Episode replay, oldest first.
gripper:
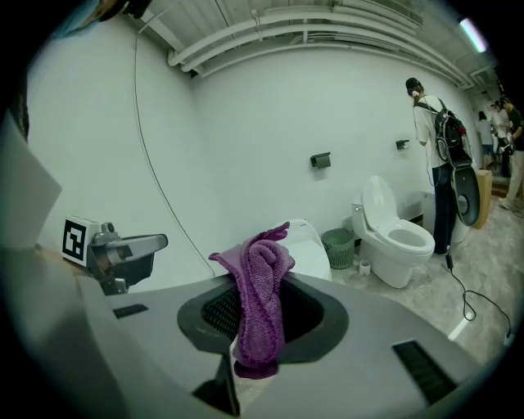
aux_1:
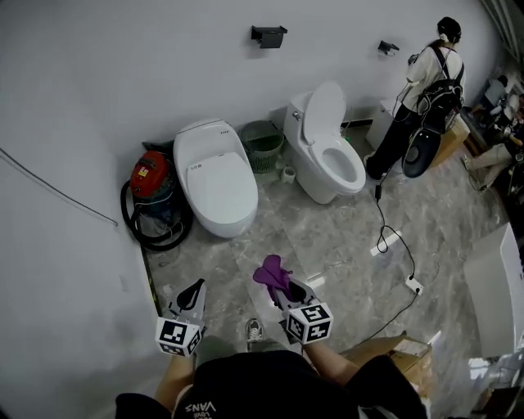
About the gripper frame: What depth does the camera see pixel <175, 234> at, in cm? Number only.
70.7
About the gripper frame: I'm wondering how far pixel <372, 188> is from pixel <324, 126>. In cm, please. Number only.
75.4
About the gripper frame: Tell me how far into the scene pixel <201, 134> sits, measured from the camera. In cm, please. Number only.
121.8
